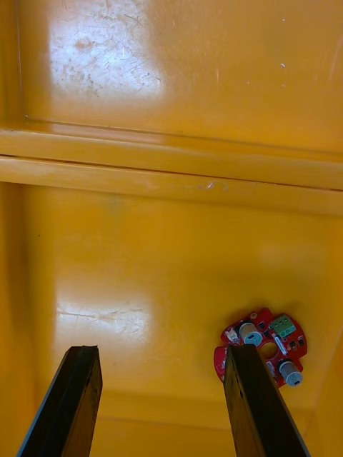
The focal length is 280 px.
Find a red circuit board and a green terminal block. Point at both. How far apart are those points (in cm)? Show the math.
Red circuit board: pixel (296, 345), depth ≈ 26.2 cm
Green terminal block: pixel (282, 325), depth ≈ 25.0 cm
Gap in the image plane ≈ 2.9 cm
Depth gap = 26.2 - 25.0 = 1.2 cm
Distance = √(gap in the image plane² + depth gap²) = √(2.9² + 1.2²) = 3.1 cm
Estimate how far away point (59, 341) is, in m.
0.284
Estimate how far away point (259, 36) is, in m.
0.196
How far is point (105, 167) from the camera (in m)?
0.165
